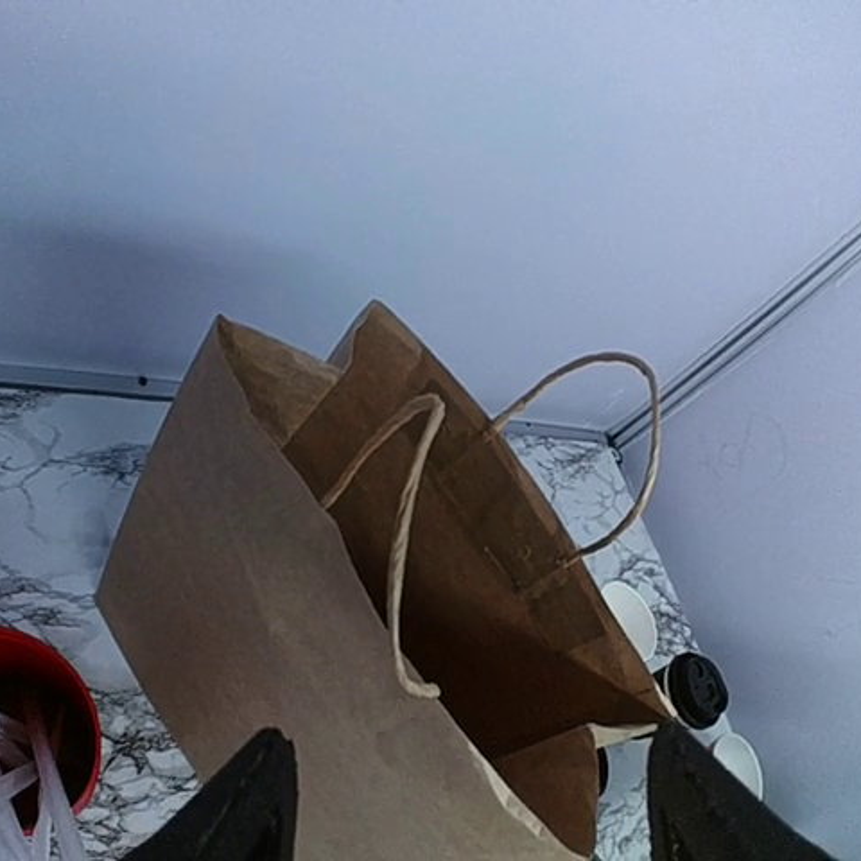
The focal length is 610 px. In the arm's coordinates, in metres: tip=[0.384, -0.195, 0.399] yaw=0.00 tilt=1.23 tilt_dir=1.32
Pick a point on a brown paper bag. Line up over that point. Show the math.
Brown paper bag: pixel (235, 608)
Spot straight below the gripper: (152, 819)
Error right in the image ≈ -0.010 m, after correcting for the viewing angle (in raw pixels, the point is right of the landing spot)
Error up in the image ≈ 0.089 m
Image right, in the arm's axes = (cos(yaw), sin(yaw)) = (cos(0.00), sin(0.00)) = (1.000, 0.000)
Image up, in the arm's axes = (-sin(yaw), cos(yaw)) = (0.000, 1.000)
Move = error right · image right + error up · image up = -0.010 · (1.000, 0.000) + 0.089 · (0.000, 1.000) = (-0.010, 0.089) m
Target = tip + move = (0.384, -0.195) + (-0.010, 0.089) = (0.374, -0.106) m
Distance to move = √((-0.010)² + 0.089²) = 0.090 m
Lined up to begin with (within 0.02 m)? 0.090 ≥ 0.02, so no
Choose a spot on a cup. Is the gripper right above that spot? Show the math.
Cup: pixel (9, 668)
Spot straight below the gripper: (152, 819)
Error right in the image ≈ -0.116 m
Error up in the image ≈ 0.059 m
Image right, in the arm's axes = (cos(yaw), sin(yaw)) = (cos(0.00), sin(0.00)) = (1.000, 0.000)
Image up, in the arm's axes = (-sin(yaw), cos(yaw)) = (0.000, 1.000)
Move = error right · image right + error up · image up = -0.116 · (1.000, 0.000) + 0.059 · (0.000, 1.000) = (-0.116, 0.059) m
Target = tip + move = (0.384, -0.195) + (-0.116, 0.059) = (0.268, -0.136) m
Distance to move = √((-0.116)² + 0.059²) = 0.130 m
Lined up (within 0.02 m)? 0.130 ≥ 0.02, so no
